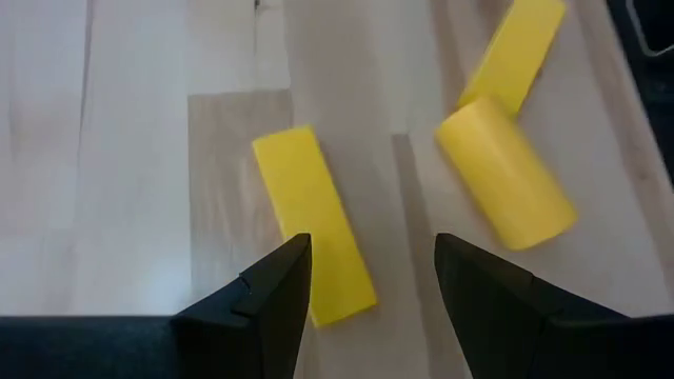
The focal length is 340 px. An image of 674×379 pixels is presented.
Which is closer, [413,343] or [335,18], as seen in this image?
[413,343]

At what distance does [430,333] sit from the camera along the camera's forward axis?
0.138 m

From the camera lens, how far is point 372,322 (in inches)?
5.36

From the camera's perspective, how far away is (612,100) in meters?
0.179

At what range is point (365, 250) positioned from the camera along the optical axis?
0.143m

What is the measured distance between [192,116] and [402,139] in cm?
9.4

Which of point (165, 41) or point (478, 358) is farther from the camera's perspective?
point (165, 41)

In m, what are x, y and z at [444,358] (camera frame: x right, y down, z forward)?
(0.042, 0.067, 0.136)

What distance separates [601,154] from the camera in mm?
170

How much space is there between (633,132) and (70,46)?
275mm

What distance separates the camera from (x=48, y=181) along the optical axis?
134mm

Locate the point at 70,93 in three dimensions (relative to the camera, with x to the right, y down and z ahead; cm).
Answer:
(-11.5, -4.2, 14.3)

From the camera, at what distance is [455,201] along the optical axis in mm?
154

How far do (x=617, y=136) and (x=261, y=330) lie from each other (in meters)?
0.201

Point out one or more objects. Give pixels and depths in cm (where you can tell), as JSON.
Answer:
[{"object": "yellow cylinder block", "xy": [507, 175], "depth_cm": 13.1}, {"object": "flat yellow block", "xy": [314, 251]}]

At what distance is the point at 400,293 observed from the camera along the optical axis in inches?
5.53

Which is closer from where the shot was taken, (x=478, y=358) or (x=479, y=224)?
(x=478, y=358)

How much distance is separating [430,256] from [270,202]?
7.2cm
